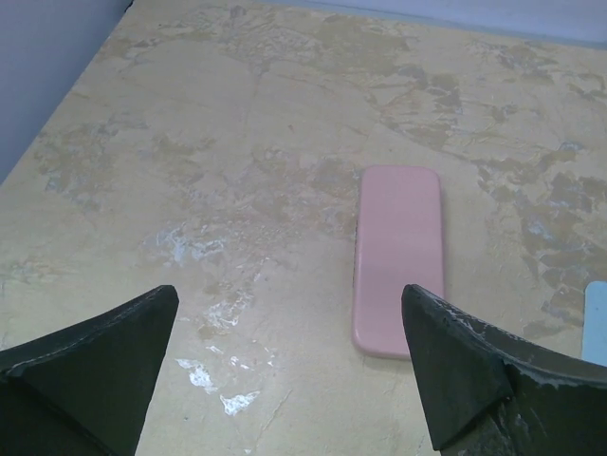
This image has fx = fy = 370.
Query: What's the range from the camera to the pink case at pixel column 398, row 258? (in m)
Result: 0.295m
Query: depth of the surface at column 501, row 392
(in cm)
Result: 7.4cm
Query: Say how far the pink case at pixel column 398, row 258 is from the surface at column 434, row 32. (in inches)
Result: 11.9in
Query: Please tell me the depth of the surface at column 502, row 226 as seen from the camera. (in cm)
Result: 33.0cm
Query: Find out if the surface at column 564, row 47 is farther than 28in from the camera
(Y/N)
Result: N
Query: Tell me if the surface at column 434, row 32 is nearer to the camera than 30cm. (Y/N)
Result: N
